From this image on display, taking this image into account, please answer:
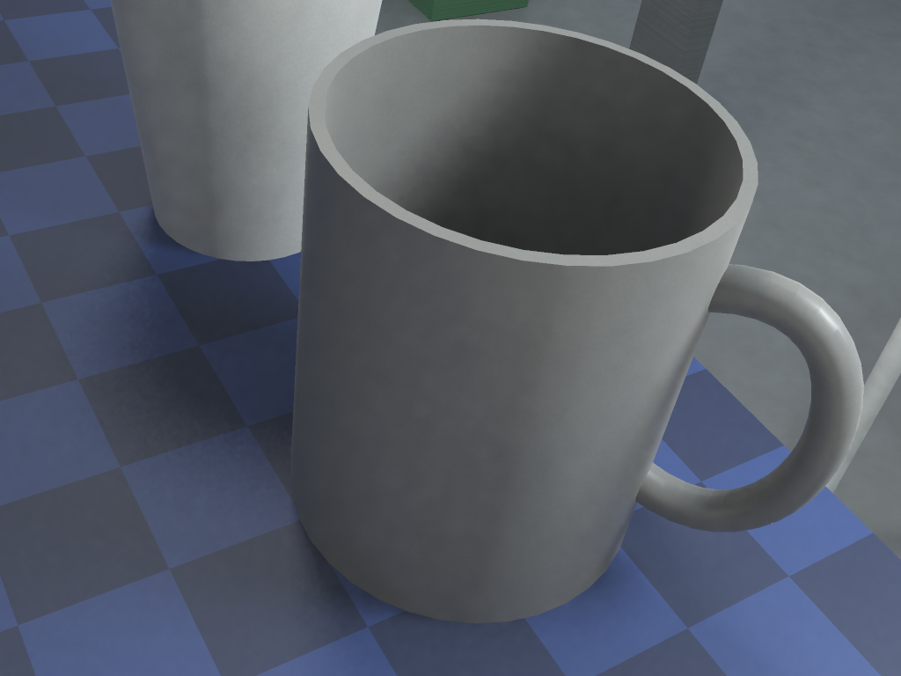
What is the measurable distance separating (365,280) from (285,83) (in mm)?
114

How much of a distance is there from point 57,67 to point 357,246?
0.27m

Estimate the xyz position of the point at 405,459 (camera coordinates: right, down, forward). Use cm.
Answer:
(-0.9, 2.5, 22.3)

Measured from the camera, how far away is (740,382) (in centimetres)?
168.6

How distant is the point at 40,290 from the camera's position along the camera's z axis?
0.32 meters

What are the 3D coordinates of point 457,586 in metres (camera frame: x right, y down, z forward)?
(0.001, 0.056, 0.245)

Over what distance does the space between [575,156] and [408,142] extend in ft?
0.13

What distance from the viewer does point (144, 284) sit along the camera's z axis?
1.075 feet

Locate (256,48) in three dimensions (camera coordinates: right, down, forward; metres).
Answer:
(-0.051, -0.076, 0.284)

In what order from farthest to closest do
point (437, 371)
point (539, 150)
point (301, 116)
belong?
point (301, 116) → point (539, 150) → point (437, 371)

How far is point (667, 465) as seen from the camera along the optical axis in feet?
0.99

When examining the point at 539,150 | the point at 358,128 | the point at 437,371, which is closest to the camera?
the point at 437,371

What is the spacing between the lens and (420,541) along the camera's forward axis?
0.24 metres

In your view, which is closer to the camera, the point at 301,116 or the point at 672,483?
the point at 672,483

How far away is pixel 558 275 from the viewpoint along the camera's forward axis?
7.29 inches

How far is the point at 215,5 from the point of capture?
27.4cm

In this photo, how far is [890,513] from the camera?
1523mm

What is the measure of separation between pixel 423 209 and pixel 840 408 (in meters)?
0.11

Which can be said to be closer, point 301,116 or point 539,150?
point 539,150

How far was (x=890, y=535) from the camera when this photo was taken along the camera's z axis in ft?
4.90

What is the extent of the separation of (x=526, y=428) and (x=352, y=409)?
0.04m

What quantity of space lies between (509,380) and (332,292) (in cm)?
3.9
